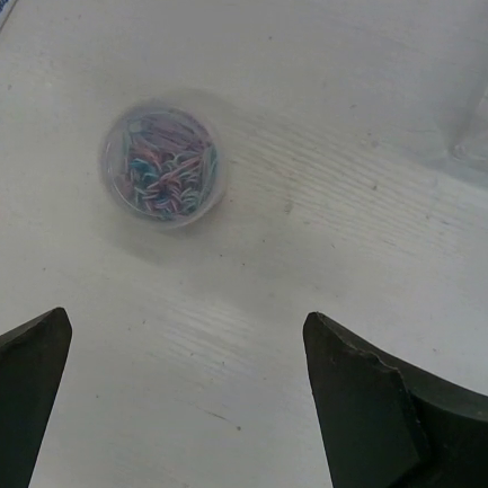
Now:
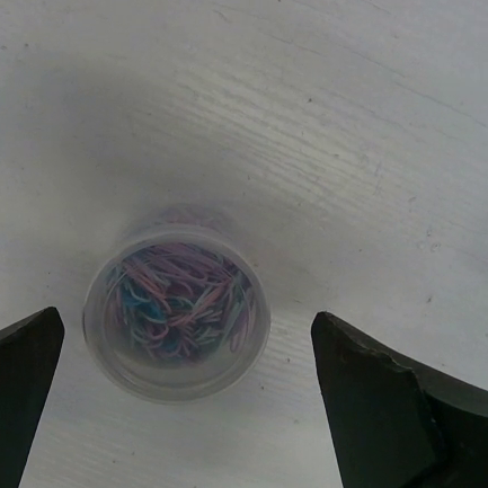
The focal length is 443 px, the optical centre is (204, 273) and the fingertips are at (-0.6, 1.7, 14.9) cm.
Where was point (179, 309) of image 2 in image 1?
[168, 171]
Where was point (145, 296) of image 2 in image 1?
[145, 159]
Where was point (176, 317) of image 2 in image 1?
[165, 173]
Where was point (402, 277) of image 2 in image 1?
[351, 169]
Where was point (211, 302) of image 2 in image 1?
[191, 165]
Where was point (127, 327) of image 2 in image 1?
[133, 184]
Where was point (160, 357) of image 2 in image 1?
[155, 209]
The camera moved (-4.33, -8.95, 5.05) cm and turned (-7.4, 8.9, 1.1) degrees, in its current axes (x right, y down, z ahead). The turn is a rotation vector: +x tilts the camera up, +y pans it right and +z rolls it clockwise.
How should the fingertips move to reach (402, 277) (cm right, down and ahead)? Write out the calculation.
In image 1: (351, 169)
Lens distortion: small
With the camera's turn undone = (351, 169) rotated by (7.4, -8.9, -1.1) degrees = (279, 109)
Shift in y = 109 - 277 = -168 px
Pixels from centre = 109 - 273 = -164 px
Depth = (focal length * move down - pixels from centre * move ahead) / shift = (443 * (-8.95) - (-164) * 5.05) / (-168) = (-3964.85 - (-828.2)) / (-168) = -3136.65 / (-168) = 18.7 cm
Right of the camera = (x - centre x) * depth / focal length = (402 - 204) * 18.7 / 443 = 8.4 cm
Down from the camera = (y - centre y) * depth / focal length = (277 - 273) * 18.7 / 443 = 0.2 cm
From the fingertips = (right, down, depth) - fingertips = (8.4, 0.2, 18.7) - (-0.6, 1.7, 14.9) = (9.0, -1.5, 3.8) cm
Between the fingers? no
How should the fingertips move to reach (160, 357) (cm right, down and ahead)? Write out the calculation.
In image 1: (155, 209)
Lens distortion: small
With the camera's turn undone = (155, 209) rotated by (7.4, -8.9, -1.1) degrees = (79, 148)
Shift in y = 148 - 357 = -209 px
Pixels from centre = 148 - 273 = -125 px
Depth = (focal length * move down - pixels from centre * move ahead) / shift = (443 * (-8.95) - (-125) * 5.05) / (-209) = (-3964.85 - (-631.25)) / (-209) = -3333.6 / (-209) = 16.0 cm
Right of the camera = (x - centre x) * depth / focal length = (160 - 204) * 16.0 / 443 = -1.6 cm
Down from the camera = (y - centre y) * depth / focal length = (357 - 273) * 16.0 / 443 = 3.0 cm
From the fingertips = (right, down, depth) - fingertips = (-1.6, 3.0, 16.0) - (-0.6, 1.7, 14.9) = (-1.0, 1.3, 1.1) cm
Between the fingers? maybe
